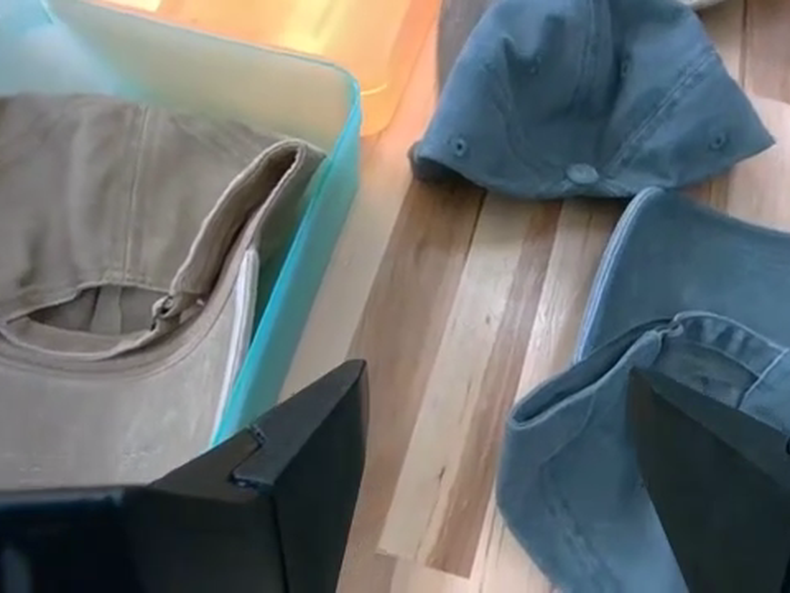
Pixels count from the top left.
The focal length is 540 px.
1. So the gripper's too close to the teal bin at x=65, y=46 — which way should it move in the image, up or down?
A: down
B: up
A
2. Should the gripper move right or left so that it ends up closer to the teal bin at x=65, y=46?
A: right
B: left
B
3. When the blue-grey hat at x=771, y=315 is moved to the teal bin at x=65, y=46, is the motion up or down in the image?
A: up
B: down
A
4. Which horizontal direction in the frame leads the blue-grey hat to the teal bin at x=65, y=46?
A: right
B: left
B
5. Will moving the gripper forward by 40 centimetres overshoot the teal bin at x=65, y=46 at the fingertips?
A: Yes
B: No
A
